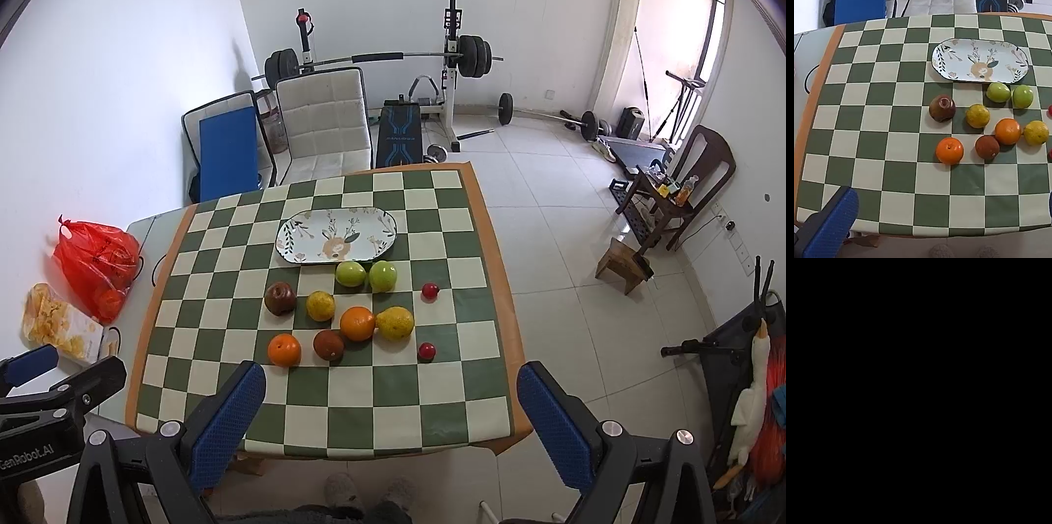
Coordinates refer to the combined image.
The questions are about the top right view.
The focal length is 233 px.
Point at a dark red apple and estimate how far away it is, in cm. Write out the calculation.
Pixel: (942, 108)
Edges: (929, 114), (954, 102)
Size in the image = √((954 - 929)² + (114 - 102)²) = 28 px
Real size ≈ 6.6 cm
Distance = focal length × real size / size in the image = 233 × 6.6 / 28 = 54.9 cm
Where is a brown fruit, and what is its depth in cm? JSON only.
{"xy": [986, 146], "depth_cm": 50.5}
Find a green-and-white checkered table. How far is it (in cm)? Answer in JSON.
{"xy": [860, 127], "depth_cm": 57.6}
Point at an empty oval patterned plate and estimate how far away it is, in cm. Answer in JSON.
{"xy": [980, 61], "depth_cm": 65.7}
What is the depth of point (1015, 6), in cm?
169.3
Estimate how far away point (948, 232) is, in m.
0.47
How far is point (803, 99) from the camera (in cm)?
61.8
